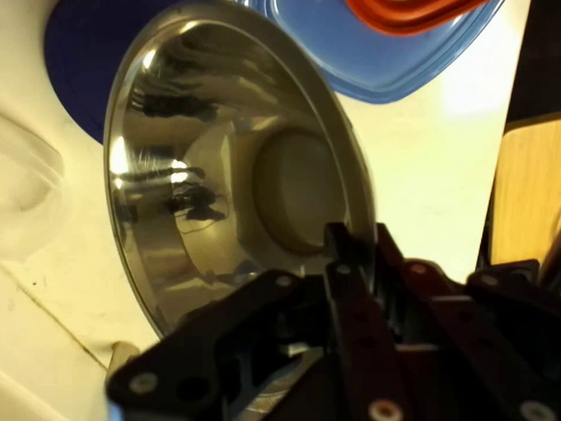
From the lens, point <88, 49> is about 0.36 meters away.
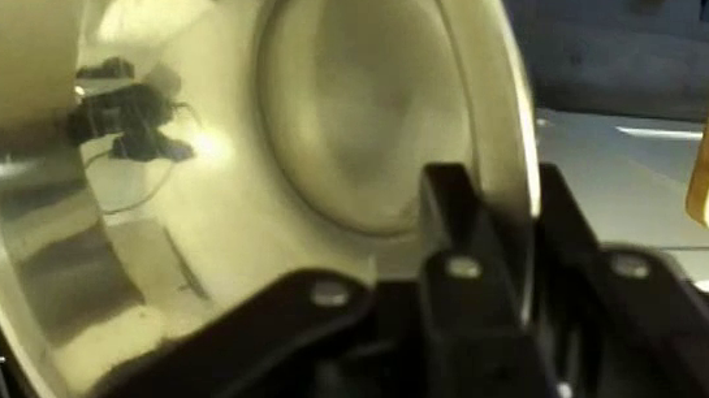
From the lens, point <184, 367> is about 0.11 meters away.
